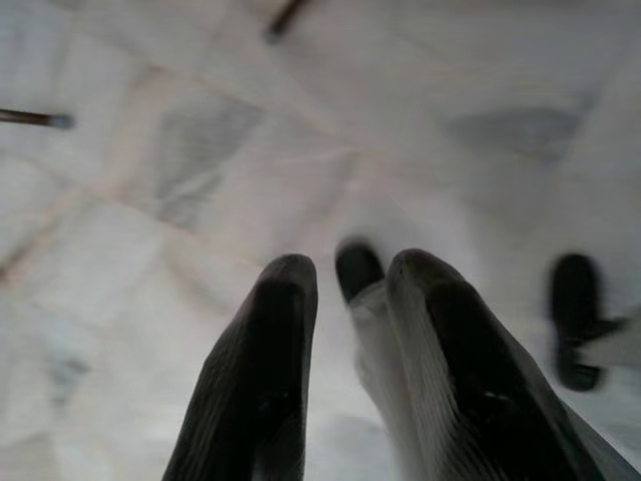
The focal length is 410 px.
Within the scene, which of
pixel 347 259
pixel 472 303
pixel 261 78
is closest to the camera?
pixel 472 303

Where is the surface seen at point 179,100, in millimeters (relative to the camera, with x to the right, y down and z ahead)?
(-271, -264, 764)

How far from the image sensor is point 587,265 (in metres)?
0.593

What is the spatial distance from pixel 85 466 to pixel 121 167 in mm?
566

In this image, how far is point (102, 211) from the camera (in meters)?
0.772

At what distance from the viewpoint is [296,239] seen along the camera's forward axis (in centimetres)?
67.6

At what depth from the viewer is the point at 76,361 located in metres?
0.773

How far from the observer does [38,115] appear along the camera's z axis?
757 millimetres

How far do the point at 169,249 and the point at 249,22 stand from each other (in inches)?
17.36

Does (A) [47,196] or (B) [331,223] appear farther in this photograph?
(A) [47,196]

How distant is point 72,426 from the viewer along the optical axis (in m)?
0.774

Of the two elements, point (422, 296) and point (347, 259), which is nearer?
point (422, 296)

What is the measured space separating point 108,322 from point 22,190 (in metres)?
0.322

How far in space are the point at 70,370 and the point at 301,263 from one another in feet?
2.848

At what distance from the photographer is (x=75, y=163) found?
31.16 inches

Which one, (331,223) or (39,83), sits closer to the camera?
(331,223)

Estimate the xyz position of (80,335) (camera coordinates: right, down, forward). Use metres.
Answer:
(-0.461, 0.176, 0.772)

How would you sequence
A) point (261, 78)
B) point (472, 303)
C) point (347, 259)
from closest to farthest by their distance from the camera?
point (472, 303) < point (347, 259) < point (261, 78)

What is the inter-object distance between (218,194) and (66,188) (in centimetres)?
32.5

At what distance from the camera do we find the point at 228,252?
70.1 cm

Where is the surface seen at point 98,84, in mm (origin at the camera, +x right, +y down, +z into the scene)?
(-440, -307, 794)

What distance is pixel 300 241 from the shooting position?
67.4 cm

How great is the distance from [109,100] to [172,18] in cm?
19.9
